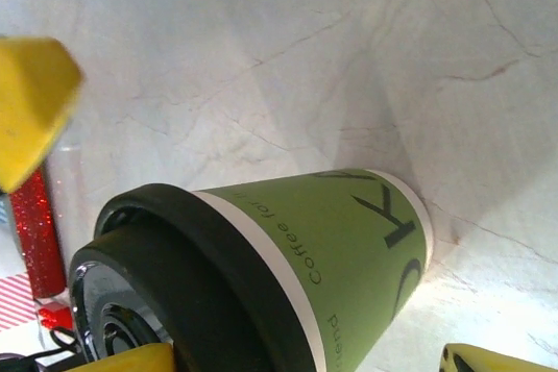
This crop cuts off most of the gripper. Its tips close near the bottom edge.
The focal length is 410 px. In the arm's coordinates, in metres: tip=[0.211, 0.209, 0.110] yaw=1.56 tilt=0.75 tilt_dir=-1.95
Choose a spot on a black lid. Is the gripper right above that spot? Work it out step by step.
Black lid: at (183, 324)
Going straight down, the gripper lands at: (309, 365)
Error right in the image: about -0.016 m
Error up in the image: about 0.014 m
Image right, in the arm's axes = (cos(yaw), sin(yaw)) = (cos(1.56), sin(1.56)) = (0.011, 1.000)
Image up, in the arm's axes = (-sin(yaw), cos(yaw)) = (-1.000, 0.011)
Move = error right * image right + error up * image up = -0.016 * (0.011, 1.000) + 0.014 * (-1.000, 0.011) = (-0.014, -0.016) m
New position = tip + move = (0.211, 0.209) + (-0.014, -0.016) = (0.197, 0.193) m
Length of the move = sqrt((-0.014)^2 + (-0.016)^2) = 0.021 m
Lined up (within 0.02 m)? 0.021 >= 0.02, so no
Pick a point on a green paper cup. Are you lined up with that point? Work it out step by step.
Green paper cup: at (318, 272)
Going straight down, the gripper lands at: (309, 365)
Error right in the image: about -0.009 m, after correcting for the viewing angle (in raw pixels, the point is right of the landing spot)
Error up in the image: about 0.017 m
Image right, in the arm's axes = (cos(yaw), sin(yaw)) = (cos(1.56), sin(1.56)) = (0.011, 1.000)
Image up, in the arm's axes = (-sin(yaw), cos(yaw)) = (-1.000, 0.011)
Move = error right * image right + error up * image up = -0.009 * (0.011, 1.000) + 0.017 * (-1.000, 0.011) = (-0.017, -0.009) m
New position = tip + move = (0.211, 0.209) + (-0.017, -0.009) = (0.194, 0.200) m
Length of the move = sqrt((-0.017)^2 + (-0.009)^2) = 0.019 m
Lined up (within 0.02 m)? 0.019 < 0.02, so yes
